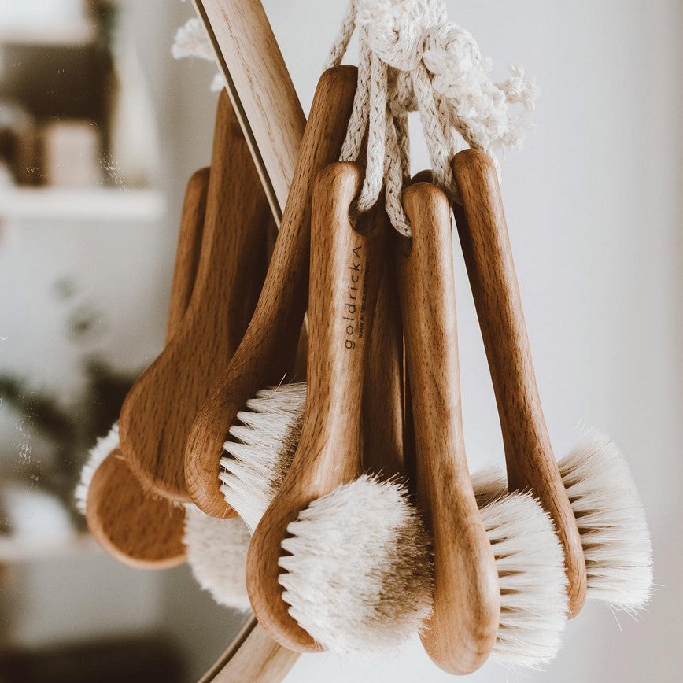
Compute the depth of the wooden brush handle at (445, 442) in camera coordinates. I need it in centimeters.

33.2 cm.

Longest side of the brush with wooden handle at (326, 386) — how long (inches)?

6.8 in.

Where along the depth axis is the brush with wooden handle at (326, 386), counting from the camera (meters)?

0.338 m.

